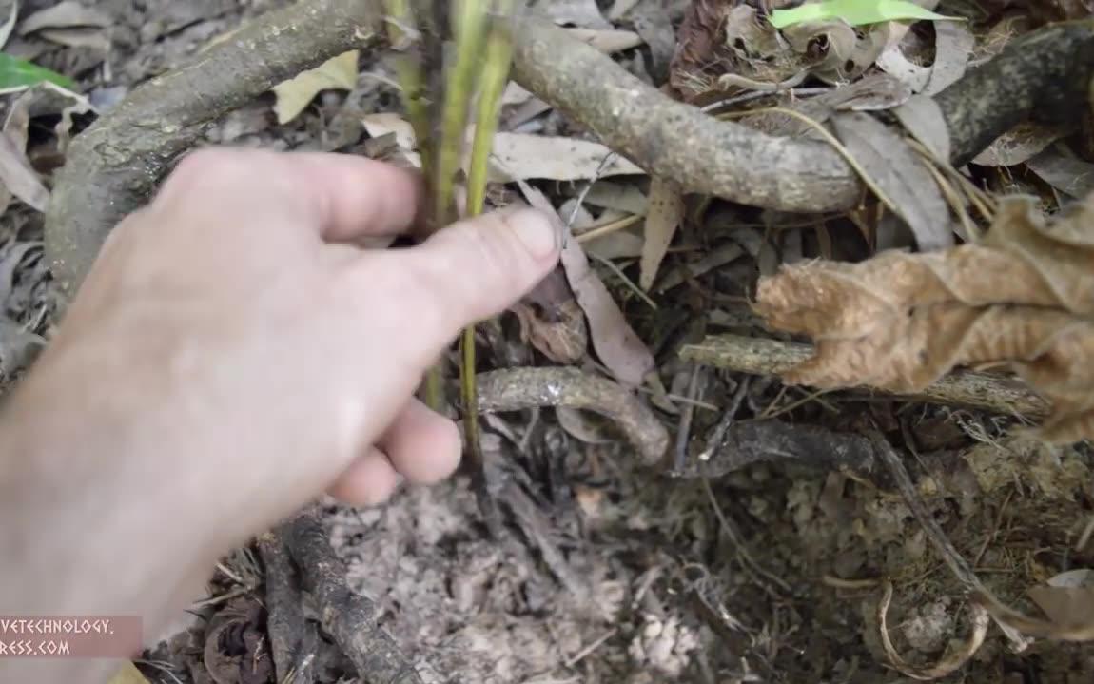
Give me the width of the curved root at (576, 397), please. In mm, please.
16 mm

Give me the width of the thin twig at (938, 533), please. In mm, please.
7 mm

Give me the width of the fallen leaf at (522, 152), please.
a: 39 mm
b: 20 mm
b

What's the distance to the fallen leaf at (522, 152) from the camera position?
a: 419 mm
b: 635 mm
b

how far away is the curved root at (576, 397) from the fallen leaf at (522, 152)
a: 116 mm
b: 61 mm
a

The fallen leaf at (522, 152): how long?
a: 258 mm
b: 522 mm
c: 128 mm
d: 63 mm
c

